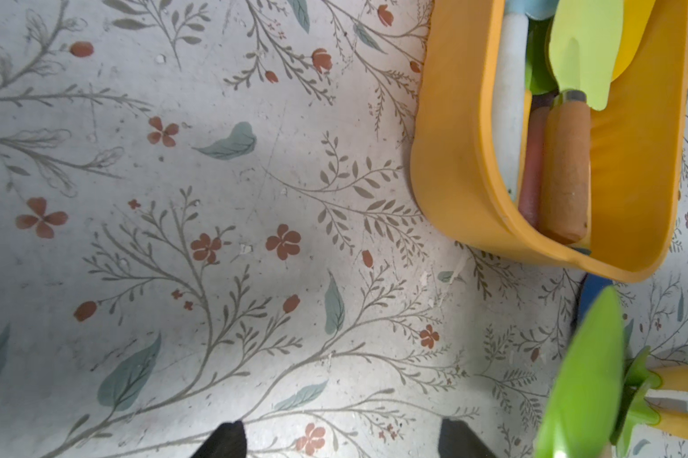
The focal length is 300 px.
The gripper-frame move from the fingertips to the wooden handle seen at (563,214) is 12.4 centimeters to the right, 3.8 centimeters up and 9.6 centimeters forward.
